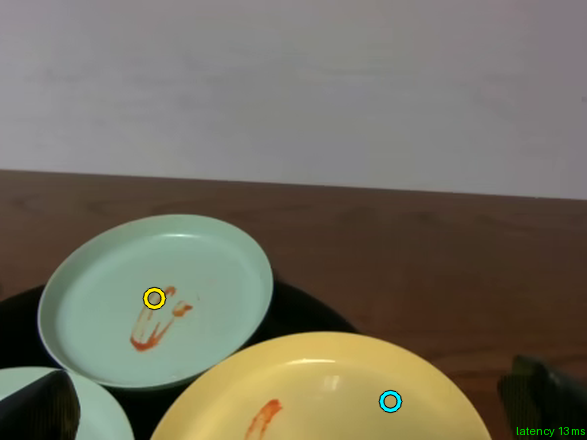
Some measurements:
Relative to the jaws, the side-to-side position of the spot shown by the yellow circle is 10.4cm to the left.
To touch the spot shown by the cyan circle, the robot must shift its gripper 7.1cm to the right, 13.5cm down and 13.5cm forward.
